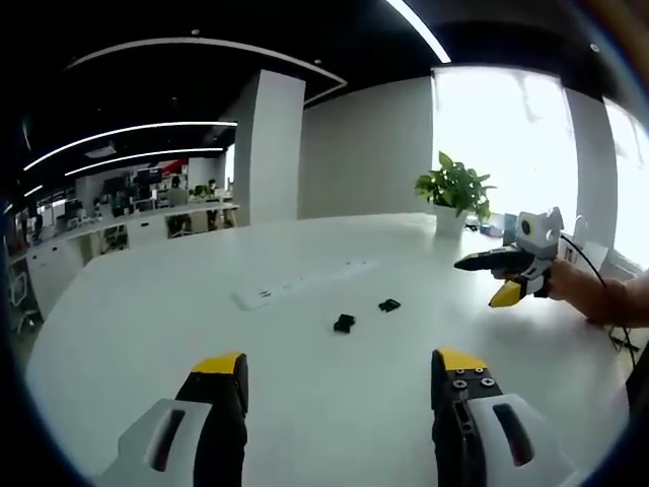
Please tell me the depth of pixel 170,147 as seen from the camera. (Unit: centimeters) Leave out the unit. 396.5
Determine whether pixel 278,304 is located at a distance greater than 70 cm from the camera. no
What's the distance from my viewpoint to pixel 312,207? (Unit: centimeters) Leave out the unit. 356.4
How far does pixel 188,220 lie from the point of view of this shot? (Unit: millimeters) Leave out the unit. 3544
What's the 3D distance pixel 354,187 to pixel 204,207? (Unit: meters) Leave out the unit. 1.978
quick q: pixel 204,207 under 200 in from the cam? yes
